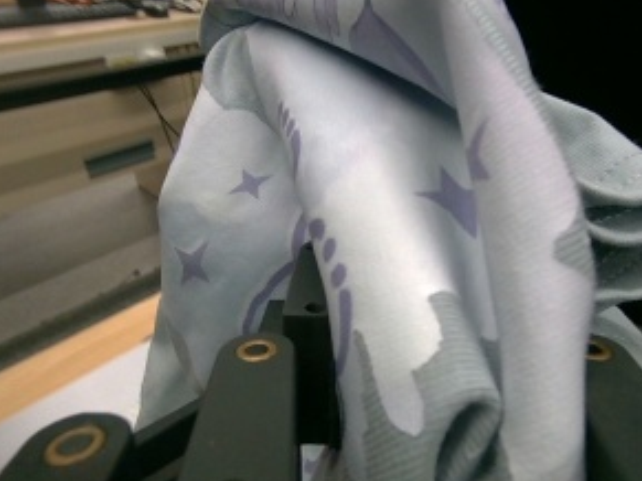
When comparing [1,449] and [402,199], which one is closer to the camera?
[402,199]

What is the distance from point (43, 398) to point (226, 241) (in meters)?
0.41

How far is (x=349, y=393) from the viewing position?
73 mm

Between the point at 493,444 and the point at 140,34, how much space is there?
1.30 metres

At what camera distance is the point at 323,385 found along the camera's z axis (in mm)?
82

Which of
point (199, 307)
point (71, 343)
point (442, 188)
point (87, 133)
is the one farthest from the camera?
point (87, 133)

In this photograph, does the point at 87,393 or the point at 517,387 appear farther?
the point at 87,393

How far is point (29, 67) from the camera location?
3.435 ft

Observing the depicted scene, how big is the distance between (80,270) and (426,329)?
1.70 meters

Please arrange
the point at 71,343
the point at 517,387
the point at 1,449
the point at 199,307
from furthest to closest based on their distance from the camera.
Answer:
the point at 71,343 → the point at 1,449 → the point at 199,307 → the point at 517,387

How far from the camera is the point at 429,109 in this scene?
94 mm

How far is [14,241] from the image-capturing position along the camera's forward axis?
5.628 ft

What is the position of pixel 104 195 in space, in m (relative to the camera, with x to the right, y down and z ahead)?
(-0.870, -0.182, 1.981)

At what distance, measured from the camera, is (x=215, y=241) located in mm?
140

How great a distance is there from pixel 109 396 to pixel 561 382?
45.5 cm

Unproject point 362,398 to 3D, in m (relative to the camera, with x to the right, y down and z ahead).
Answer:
(0.006, 0.023, 0.070)

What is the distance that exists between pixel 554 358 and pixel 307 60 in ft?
0.28

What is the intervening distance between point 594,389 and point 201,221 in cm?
11.0

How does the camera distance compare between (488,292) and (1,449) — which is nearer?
(488,292)

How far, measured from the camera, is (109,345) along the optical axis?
510 mm

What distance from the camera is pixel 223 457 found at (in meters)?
0.05

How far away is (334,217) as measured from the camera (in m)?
0.09

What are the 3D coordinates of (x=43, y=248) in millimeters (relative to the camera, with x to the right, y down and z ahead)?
(-944, 27, 1675)
